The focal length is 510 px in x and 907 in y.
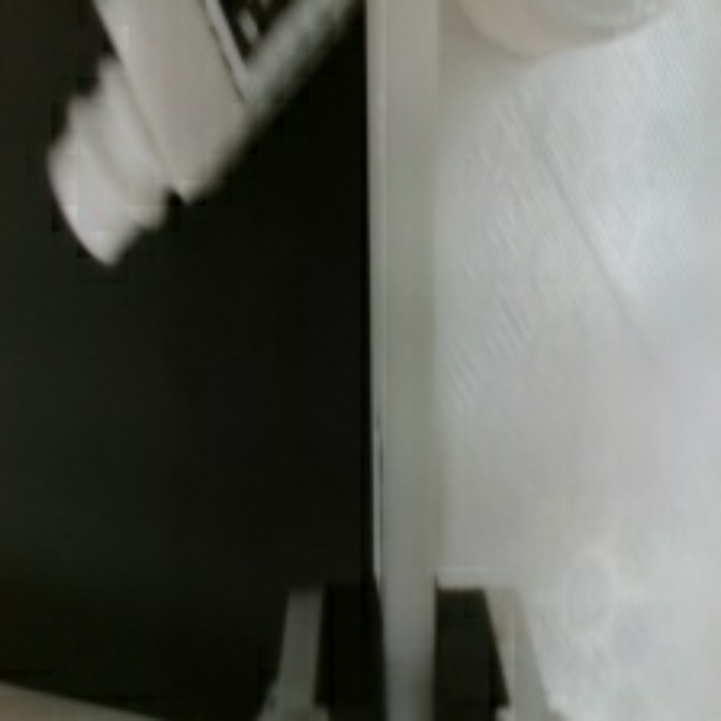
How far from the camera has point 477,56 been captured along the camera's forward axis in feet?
0.40

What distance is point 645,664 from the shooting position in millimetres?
144

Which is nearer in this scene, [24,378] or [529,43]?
[529,43]

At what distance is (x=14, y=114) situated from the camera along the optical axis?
0.14 m

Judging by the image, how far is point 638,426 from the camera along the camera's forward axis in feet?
0.44

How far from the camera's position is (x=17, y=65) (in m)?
0.14

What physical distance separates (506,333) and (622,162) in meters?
0.04

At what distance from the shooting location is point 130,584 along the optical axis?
0.520 ft

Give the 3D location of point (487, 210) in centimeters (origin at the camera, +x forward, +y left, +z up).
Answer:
(12.7, -3.1, 2.0)

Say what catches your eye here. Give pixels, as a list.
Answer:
- rim wall [400, 291]

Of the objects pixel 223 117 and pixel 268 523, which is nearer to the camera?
pixel 223 117

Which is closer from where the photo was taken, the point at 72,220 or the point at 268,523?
the point at 72,220

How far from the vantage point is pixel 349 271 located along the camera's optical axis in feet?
0.48

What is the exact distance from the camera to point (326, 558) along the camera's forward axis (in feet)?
0.52

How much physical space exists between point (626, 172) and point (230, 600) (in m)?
0.13

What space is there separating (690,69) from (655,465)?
57mm

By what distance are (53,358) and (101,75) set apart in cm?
5.3

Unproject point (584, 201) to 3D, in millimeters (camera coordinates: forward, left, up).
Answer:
(127, -55, 22)
